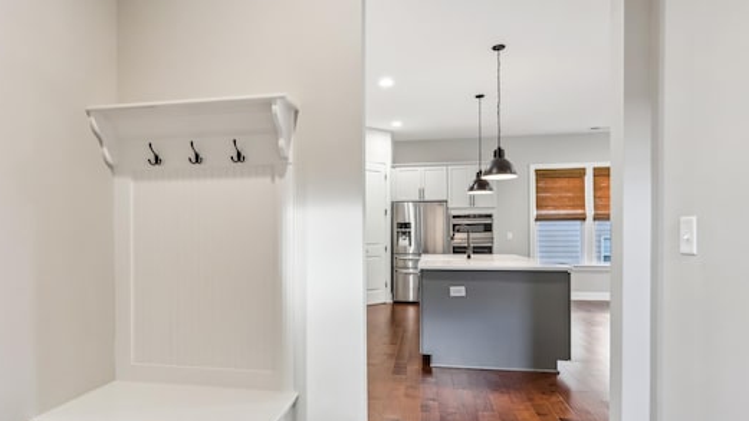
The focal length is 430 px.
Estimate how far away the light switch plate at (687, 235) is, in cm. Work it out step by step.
Edge pixels: (687, 215), (688, 255)
Physical size ≈ 13.3 cm
Apparent size = √((688 − 687)² + (255 − 215)²) = 40 px
Distance = focal length × physical size / apparent size = 430 × 13.3 / 40 = 143.0 cm
